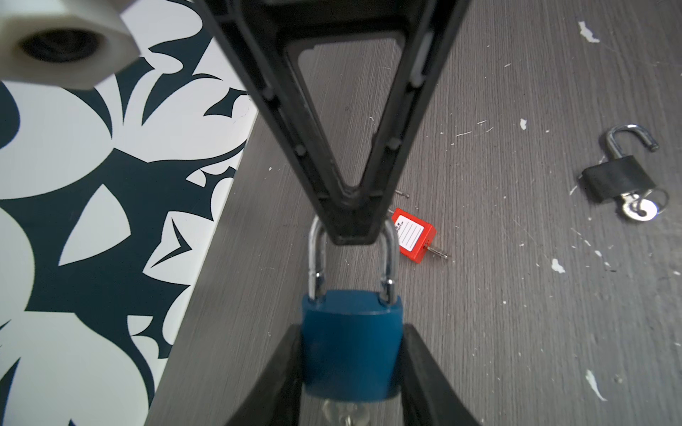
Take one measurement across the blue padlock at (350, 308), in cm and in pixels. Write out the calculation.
True span ≈ 3.7 cm
Edges: (302, 307), (402, 311)
Span in pixels = sqrt((402 - 302)^2 + (311 - 307)^2) = 100 px
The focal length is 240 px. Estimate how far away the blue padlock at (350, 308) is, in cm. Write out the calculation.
Depth = focal length * true span / span in pixels = 240 * 3.7 / 100 = 8.9 cm
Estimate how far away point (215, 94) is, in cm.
52.2
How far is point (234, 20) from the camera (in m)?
0.051
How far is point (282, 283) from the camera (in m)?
0.337
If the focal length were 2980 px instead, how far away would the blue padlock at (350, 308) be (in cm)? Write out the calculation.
Depth = focal length * true span / span in pixels = 2980 * 3.7 / 100 = 110.3 cm
